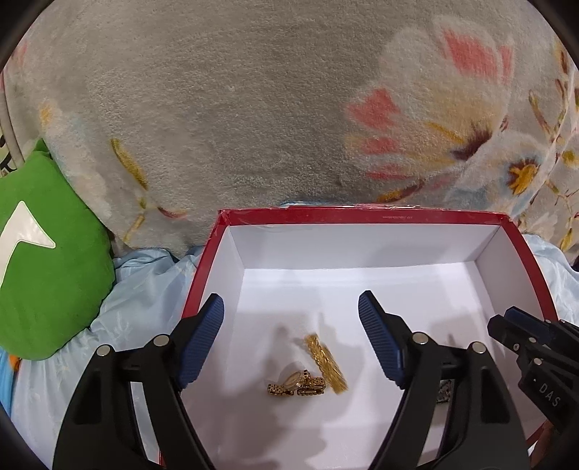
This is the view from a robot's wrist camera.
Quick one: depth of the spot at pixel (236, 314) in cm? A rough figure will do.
22 centimeters
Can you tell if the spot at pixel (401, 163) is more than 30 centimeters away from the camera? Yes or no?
no
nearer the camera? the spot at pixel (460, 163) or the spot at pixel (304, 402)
the spot at pixel (304, 402)
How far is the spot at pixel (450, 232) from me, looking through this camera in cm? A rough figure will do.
20 centimeters
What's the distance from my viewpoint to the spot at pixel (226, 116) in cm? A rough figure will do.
16 centimeters
